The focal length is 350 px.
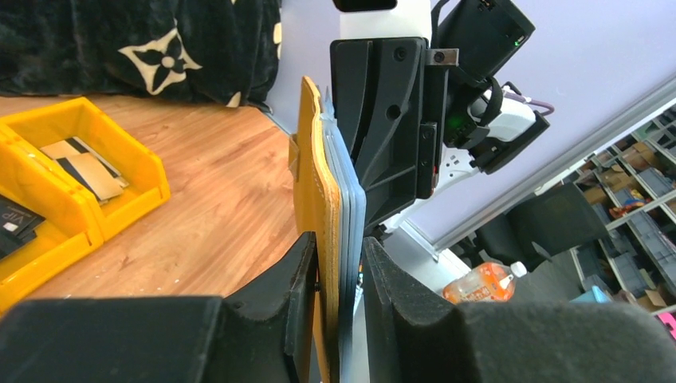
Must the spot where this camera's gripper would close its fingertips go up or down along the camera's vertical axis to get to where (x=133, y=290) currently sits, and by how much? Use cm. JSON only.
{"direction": "down", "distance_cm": 10.7}

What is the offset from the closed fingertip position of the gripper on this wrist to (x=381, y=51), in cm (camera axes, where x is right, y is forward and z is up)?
(2.2, 4.5, 10.0)

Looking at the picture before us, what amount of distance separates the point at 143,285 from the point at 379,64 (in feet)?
1.45

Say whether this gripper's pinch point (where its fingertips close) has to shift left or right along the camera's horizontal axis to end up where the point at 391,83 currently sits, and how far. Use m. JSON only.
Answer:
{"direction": "right", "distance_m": 0.027}

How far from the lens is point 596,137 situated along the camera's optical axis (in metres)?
0.73

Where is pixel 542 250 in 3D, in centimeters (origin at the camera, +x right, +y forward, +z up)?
(126.6, 218.1, -35.6)

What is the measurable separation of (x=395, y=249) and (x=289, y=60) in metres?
0.55

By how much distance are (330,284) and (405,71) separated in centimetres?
13.1

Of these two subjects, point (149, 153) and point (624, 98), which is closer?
point (149, 153)

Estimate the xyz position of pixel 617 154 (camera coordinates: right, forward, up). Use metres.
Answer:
(4.428, 5.511, 0.659)

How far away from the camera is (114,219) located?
0.45 m

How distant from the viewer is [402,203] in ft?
0.73

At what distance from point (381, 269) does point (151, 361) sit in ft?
0.25

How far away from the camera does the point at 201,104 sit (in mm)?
753

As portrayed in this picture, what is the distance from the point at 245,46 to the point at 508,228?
8.009 feet

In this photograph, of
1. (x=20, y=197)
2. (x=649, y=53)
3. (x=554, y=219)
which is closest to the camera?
(x=20, y=197)

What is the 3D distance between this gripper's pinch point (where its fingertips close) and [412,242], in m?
0.83

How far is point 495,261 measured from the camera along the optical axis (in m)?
2.48

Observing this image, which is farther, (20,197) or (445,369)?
(20,197)

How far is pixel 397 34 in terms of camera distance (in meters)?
0.20

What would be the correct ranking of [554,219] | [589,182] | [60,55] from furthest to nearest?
[589,182] → [554,219] → [60,55]

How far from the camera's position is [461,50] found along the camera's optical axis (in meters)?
0.26

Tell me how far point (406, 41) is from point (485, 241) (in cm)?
235.1

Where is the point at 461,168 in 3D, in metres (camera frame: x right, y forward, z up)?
(0.194, 0.566, 0.043)

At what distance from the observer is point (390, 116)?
197 millimetres

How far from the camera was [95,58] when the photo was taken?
1.702ft

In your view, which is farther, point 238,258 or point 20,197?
point 238,258
